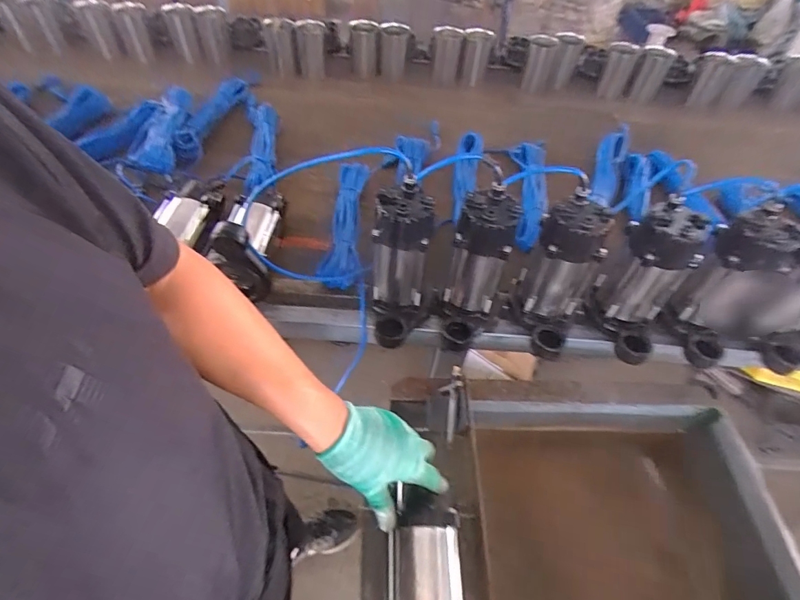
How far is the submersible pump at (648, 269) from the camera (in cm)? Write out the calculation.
Endpoints: (695, 211), (615, 355)
Actual size ~ 27.1 cm
Apparent size = sqrt((695 - 615)**2 + (355 - 211)**2) = 165 px
Focal length ~ 430 px
Depth = focal length * actual size / apparent size = 430 * 27.1 / 165 = 70.6 cm
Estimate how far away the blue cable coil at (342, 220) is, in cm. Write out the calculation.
Endpoints: (362, 164), (333, 288)
Actual size ~ 26.6 cm
Apparent size = sqrt((362 - 333)**2 + (288 - 164)**2) = 127 px
Depth = focal length * actual size / apparent size = 430 * 26.6 / 127 = 90.1 cm
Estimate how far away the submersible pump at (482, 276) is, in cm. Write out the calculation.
Endpoints: (498, 182), (456, 351)
Actual size ~ 28.7 cm
Apparent size = sqrt((498 - 456)**2 + (351 - 182)**2) = 174 px
Depth = focal length * actual size / apparent size = 430 * 28.7 / 174 = 70.9 cm
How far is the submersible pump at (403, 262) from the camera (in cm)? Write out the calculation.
Endpoints: (408, 176), (393, 348)
Actual size ~ 28.3 cm
Apparent size = sqrt((408 - 393)**2 + (348 - 176)**2) = 173 px
Depth = focal length * actual size / apparent size = 430 * 28.3 / 173 = 70.3 cm
